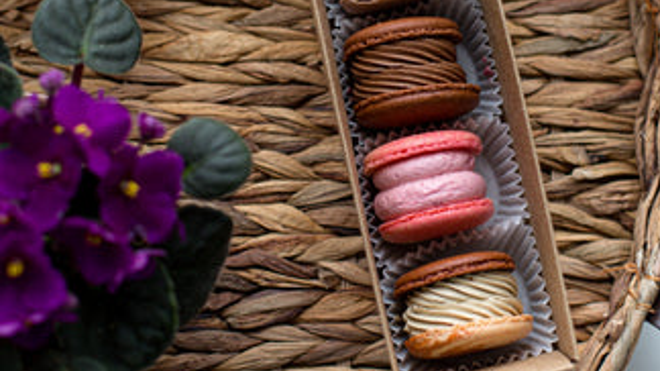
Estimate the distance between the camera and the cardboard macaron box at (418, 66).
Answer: 56.8 centimeters.
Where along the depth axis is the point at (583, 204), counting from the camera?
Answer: 58.1 centimeters.
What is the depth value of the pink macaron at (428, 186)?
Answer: 55.6 centimeters.
